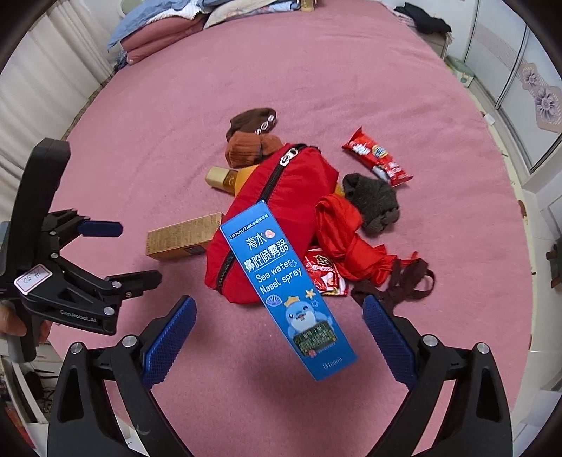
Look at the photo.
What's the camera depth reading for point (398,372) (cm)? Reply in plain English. Its depth is about 7.0 centimetres.
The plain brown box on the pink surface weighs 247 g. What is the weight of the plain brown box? 247 g
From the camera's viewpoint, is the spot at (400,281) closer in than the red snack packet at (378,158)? Yes
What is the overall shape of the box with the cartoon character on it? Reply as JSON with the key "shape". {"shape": "rectangular box"}
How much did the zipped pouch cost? Can't tell from the photo.
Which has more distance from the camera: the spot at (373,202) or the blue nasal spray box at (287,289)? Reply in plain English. The spot at (373,202).
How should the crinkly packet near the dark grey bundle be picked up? Grip it gently by an edge so that its contents don't get crushed.
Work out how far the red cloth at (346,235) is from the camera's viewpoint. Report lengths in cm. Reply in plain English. 19.9 centimetres, roughly.
